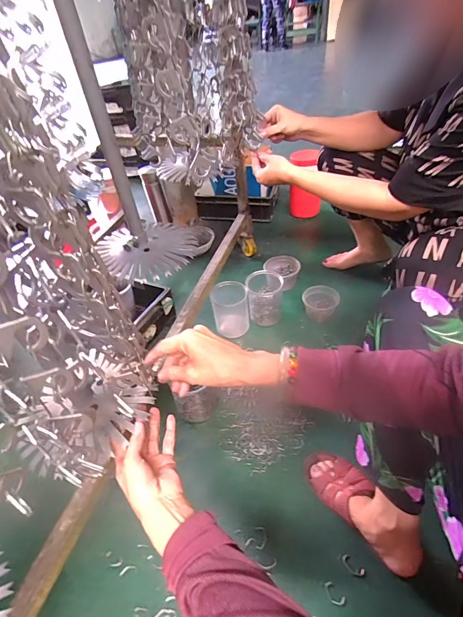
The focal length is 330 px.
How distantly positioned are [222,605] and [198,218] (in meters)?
1.397

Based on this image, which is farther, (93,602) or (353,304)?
(353,304)

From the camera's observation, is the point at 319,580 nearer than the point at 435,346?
No

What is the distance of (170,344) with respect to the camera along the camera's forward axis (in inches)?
15.60

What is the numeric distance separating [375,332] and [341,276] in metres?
0.651

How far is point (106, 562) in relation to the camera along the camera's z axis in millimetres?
604

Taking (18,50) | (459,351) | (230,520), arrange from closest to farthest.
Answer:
(459,351), (230,520), (18,50)

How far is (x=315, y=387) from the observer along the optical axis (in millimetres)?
348

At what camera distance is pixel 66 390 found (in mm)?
325

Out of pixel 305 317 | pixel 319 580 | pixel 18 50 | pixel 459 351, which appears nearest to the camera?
pixel 459 351

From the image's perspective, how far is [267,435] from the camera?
2.439 ft

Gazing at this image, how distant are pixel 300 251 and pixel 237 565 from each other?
1.028 metres

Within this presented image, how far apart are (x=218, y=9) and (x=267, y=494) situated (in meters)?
0.892

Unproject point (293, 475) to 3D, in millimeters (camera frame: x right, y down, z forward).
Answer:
(126, 340, 679)

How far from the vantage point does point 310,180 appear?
71.3cm

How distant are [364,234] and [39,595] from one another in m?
1.106

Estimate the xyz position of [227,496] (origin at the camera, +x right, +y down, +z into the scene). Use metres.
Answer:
(-0.007, 0.370, 0.656)

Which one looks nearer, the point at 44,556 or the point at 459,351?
the point at 459,351

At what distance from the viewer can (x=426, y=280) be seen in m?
0.534

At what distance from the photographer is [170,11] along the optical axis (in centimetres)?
53.8

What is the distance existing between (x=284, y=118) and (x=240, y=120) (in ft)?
0.371

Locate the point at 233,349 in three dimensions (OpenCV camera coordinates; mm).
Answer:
(2, 46, 380)

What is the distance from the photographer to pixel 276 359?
0.380 m
